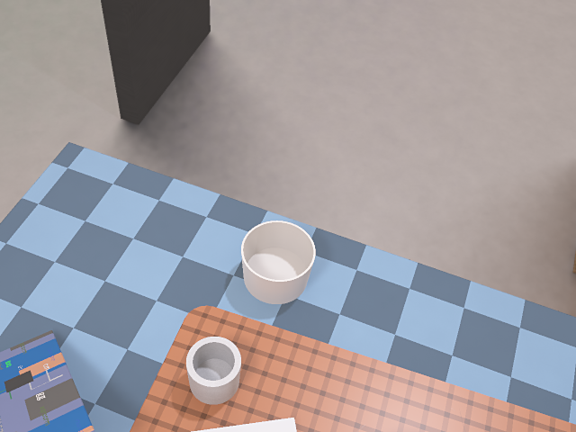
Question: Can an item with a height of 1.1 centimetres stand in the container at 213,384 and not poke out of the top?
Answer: yes

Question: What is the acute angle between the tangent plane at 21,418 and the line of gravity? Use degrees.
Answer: 59 degrees

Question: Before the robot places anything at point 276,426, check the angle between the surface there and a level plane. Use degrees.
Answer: 0 degrees

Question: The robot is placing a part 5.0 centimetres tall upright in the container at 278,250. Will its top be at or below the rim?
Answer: no

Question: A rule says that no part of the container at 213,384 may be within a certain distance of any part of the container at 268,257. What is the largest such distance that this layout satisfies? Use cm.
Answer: 4.6 centimetres

